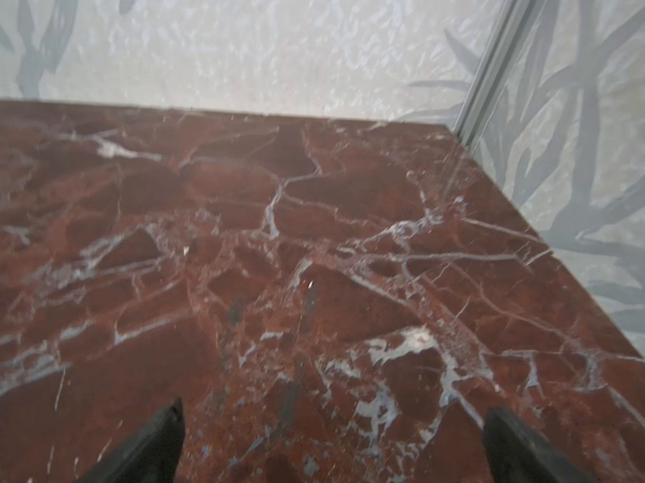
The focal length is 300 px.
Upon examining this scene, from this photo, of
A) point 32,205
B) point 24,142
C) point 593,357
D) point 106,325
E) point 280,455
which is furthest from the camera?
point 24,142

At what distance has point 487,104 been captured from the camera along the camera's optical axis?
0.449 meters

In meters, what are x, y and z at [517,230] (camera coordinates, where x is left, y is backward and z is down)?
(-0.204, -0.314, -0.010)

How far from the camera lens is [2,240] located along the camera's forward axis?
0.761ft

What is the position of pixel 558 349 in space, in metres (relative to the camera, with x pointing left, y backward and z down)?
(-0.177, -0.223, 0.076)

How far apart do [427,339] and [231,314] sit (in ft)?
0.456

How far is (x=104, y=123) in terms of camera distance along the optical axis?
359mm

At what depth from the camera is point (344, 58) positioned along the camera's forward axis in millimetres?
416

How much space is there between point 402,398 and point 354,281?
8.7 cm

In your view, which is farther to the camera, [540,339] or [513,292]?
[513,292]

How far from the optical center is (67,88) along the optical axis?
396 mm

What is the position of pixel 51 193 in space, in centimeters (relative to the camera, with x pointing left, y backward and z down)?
(23.5, -27.2, -3.9)

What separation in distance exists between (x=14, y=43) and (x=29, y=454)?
43.2 cm

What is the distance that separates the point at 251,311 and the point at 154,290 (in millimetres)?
70

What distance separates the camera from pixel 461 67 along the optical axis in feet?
1.449

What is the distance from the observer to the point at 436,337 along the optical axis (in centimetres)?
21.8

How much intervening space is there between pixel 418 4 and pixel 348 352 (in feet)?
1.345

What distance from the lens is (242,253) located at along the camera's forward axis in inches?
9.86

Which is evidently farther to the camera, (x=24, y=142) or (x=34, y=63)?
(x=34, y=63)

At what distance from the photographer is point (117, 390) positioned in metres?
0.172

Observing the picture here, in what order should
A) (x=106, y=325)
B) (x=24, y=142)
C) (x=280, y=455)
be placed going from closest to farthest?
(x=280, y=455)
(x=106, y=325)
(x=24, y=142)

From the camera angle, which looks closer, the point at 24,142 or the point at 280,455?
the point at 280,455

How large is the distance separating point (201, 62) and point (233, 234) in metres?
0.260
